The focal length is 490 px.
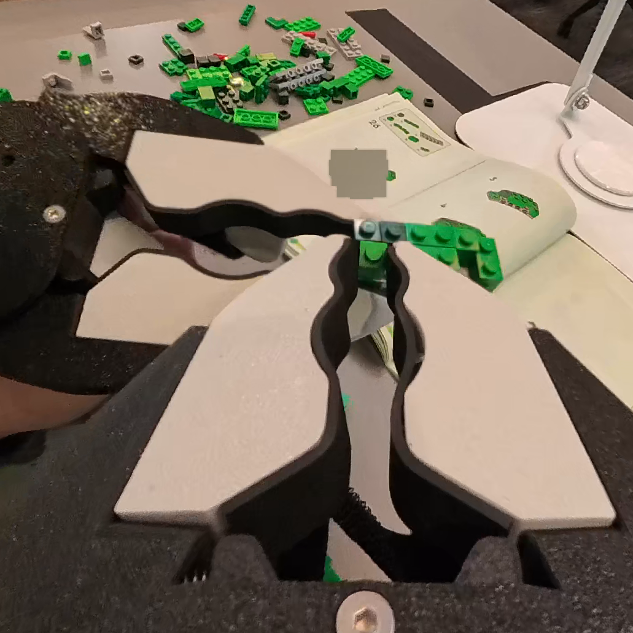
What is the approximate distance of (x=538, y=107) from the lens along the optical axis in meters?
0.409

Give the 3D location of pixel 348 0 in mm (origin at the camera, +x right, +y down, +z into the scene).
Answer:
(36, -335, 495)

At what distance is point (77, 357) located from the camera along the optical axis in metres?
0.142

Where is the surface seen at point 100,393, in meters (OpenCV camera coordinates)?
(-0.057, 0.019, 0.143)

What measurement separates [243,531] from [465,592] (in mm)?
29

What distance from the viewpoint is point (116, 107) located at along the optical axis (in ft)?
0.526

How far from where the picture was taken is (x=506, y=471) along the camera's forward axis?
0.068 metres

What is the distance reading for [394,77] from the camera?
0.422m

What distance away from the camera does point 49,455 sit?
9.11 inches

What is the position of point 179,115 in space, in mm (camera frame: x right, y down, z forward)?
(-43, -66, 160)

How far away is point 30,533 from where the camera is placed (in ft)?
0.220

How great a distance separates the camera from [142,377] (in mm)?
88

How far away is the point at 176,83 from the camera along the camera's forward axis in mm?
385
